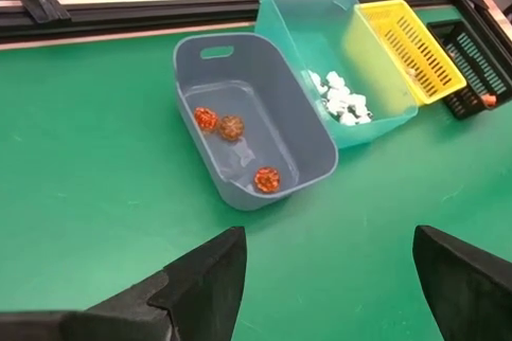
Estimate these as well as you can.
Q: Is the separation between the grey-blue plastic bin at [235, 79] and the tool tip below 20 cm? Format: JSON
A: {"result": false}
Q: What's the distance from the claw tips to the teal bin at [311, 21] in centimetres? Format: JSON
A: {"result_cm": 39.6}
